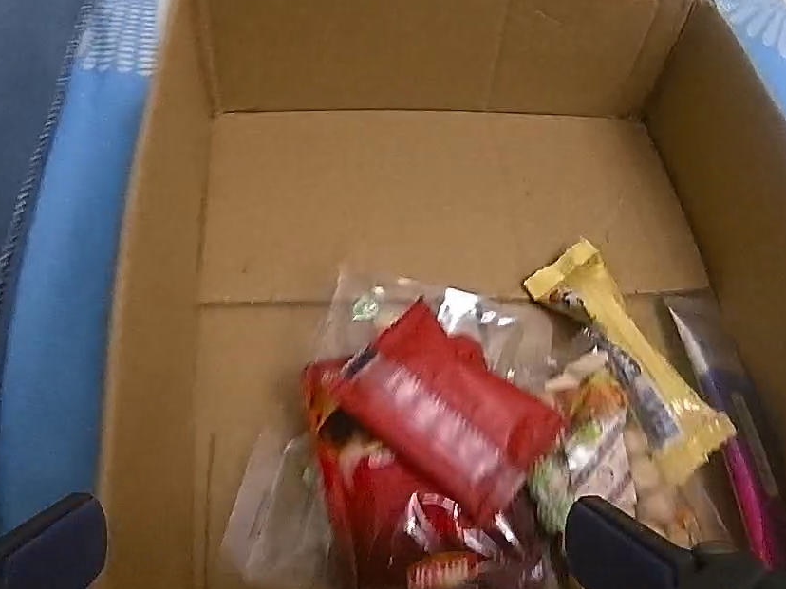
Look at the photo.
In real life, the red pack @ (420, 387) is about 0.08 m long.
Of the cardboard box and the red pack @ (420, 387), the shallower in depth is the red pack.
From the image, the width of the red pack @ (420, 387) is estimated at 0.05 m.
